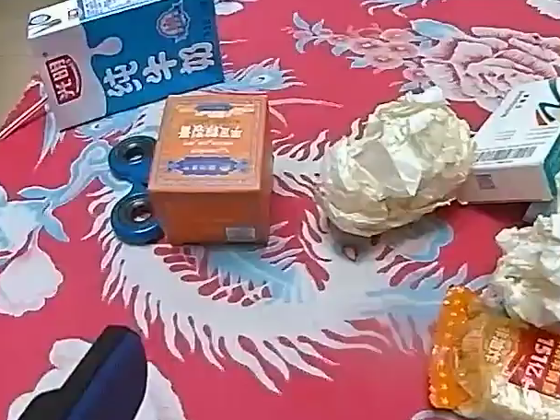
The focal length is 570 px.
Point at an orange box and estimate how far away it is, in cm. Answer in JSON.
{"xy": [215, 156], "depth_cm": 21.4}
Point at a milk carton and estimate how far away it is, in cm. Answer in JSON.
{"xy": [122, 48], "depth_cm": 29.1}
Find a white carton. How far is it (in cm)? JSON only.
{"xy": [531, 135], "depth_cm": 25.0}
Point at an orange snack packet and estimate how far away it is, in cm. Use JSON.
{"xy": [495, 367], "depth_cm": 18.1}
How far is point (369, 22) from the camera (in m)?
0.40
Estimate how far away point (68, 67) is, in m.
0.28
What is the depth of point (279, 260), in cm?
23.7
